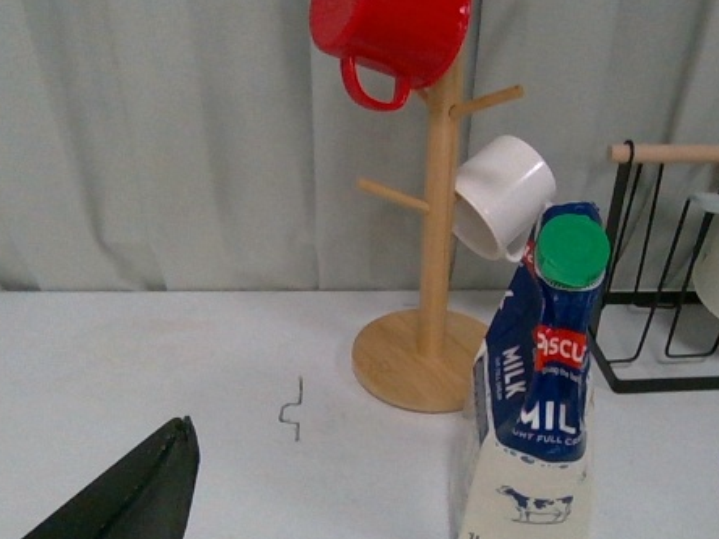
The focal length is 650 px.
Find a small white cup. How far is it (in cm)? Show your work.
Location: (504, 185)
Opposite edges: (471, 249), (526, 144)
Size in pixels = √((526 - 471)² + (249 - 144)²) = 119 px
True size ≈ 8.6 cm
Distance = focal length · true size / size in pixels = 650 · 8.6 / 119 = 47.0 cm
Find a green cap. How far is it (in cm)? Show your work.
Location: (572, 253)
Opposite edges: (536, 250), (609, 250)
Size in pixels = 609 - 536 = 73 px
True size ≈ 3.0 cm
Distance = focal length · true size / size in pixels = 650 · 3.0 / 73 = 26.7 cm
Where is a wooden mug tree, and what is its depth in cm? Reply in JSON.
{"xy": [413, 355], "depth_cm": 51.6}
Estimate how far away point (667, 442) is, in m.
0.46
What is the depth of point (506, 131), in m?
0.51
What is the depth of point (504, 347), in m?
0.34
